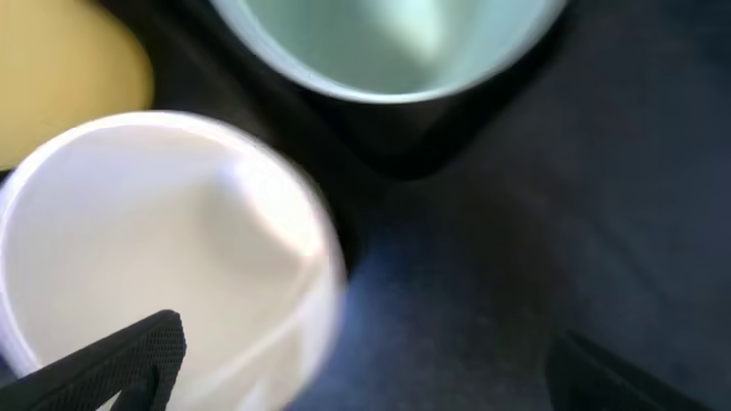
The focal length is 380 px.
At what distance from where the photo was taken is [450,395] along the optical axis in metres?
0.176

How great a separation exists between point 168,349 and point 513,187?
14.5cm

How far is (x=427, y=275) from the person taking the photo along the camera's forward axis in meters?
0.171

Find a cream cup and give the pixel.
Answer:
[150,228]

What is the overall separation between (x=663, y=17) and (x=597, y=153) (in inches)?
2.53

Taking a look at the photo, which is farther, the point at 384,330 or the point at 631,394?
the point at 384,330

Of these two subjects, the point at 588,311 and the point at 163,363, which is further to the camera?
the point at 588,311

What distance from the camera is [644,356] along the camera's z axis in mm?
177

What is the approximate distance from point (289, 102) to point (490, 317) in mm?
134

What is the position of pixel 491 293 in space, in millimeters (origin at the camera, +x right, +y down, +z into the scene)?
(59, 39, 173)

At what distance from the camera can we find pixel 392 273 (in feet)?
0.560

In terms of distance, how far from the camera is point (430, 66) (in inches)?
6.50

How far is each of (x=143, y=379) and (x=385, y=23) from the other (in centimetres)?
15.6

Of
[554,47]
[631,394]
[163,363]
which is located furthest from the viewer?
[554,47]

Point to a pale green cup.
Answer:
[388,46]

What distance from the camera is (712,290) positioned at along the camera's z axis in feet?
0.574

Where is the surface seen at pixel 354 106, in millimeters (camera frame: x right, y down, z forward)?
(-4, -45, 163)

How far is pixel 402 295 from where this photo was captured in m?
0.172

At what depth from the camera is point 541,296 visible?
17.4cm
